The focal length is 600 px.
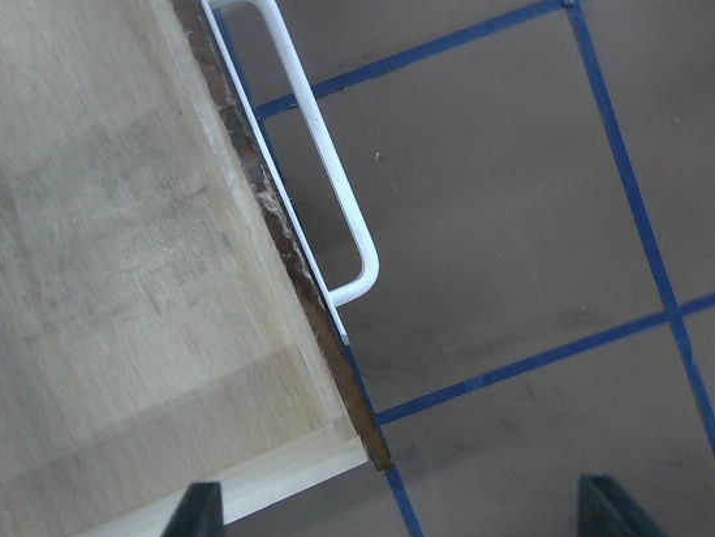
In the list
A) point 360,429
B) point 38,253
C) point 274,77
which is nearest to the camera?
point 360,429

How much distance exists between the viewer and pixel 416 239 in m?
0.44

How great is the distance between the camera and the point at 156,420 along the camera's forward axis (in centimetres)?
33.0

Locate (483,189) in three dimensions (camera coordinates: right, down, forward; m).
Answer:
(0.092, -0.057, 0.438)

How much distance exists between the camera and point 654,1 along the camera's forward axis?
422mm

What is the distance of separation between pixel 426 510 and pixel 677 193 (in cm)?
30.1

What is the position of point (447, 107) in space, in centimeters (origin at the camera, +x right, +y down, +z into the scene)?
(6.5, -11.6, 43.2)

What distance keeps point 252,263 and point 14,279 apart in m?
0.12

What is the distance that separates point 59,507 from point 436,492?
264 mm

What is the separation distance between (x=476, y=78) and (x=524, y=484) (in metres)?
0.30

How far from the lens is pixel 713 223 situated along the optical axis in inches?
17.27

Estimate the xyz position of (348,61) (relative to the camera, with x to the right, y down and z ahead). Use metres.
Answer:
(-0.006, -0.148, 0.430)

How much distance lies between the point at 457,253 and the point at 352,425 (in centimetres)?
18.7

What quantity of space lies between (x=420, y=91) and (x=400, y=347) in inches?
7.36

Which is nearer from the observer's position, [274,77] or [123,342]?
[123,342]

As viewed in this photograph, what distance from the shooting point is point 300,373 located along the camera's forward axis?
336mm

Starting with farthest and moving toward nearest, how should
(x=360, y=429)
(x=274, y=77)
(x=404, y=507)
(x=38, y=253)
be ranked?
(x=404, y=507) > (x=274, y=77) > (x=38, y=253) > (x=360, y=429)

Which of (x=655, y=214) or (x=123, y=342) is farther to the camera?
(x=655, y=214)

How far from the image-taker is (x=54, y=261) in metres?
0.32

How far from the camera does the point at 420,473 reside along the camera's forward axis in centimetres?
46.1

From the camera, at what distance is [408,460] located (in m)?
0.46

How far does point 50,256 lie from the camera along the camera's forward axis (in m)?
0.32
